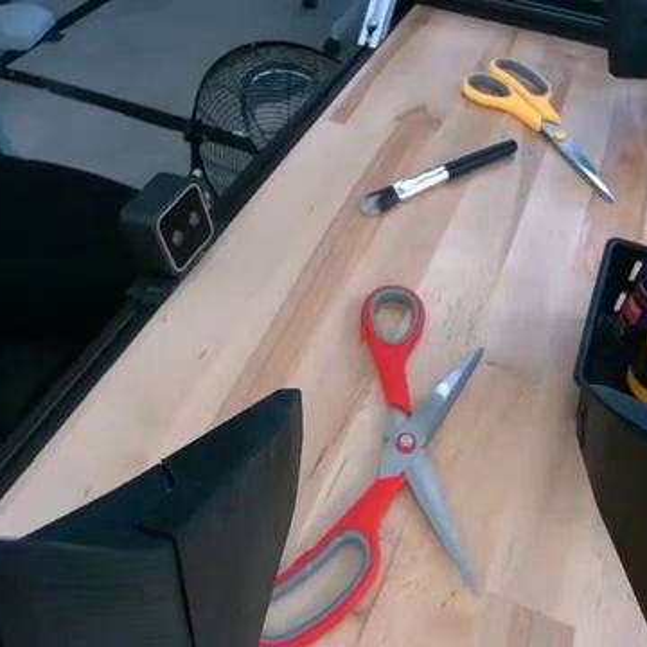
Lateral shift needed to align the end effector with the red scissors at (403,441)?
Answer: 0.8 cm left.
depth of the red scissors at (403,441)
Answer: About 30.7 cm.
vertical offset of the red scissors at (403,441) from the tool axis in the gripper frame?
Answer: 11.1 cm down.
